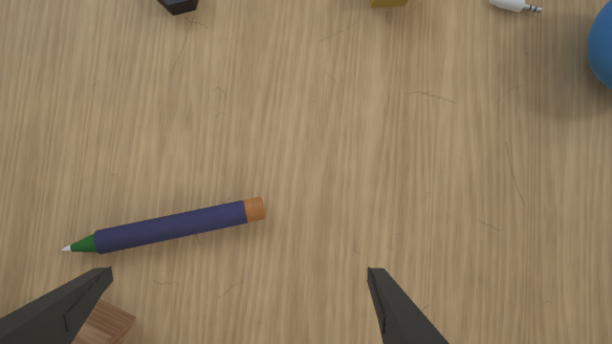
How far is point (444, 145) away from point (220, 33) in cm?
16.1

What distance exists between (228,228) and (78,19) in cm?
16.0

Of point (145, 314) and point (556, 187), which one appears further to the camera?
point (556, 187)

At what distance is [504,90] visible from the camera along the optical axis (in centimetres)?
27.3

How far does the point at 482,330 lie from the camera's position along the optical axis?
255 millimetres

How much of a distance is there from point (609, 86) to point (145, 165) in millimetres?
291

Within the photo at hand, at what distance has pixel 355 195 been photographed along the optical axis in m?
0.257

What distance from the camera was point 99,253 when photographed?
229 millimetres

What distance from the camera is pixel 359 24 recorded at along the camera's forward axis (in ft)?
0.882

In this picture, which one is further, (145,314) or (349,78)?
(349,78)

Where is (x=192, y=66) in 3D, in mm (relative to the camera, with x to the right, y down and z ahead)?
(-71, -66, 256)

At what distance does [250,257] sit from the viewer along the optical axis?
24.7 centimetres

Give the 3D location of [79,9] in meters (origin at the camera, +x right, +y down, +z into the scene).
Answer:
(-0.142, -0.101, 0.253)

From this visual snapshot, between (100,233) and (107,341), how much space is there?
61mm

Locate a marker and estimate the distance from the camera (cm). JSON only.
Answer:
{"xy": [171, 227], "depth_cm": 23.1}

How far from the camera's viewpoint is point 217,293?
243 millimetres

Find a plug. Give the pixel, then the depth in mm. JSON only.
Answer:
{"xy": [512, 3], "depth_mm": 272}

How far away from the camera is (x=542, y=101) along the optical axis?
0.902ft

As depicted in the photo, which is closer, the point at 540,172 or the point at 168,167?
the point at 168,167
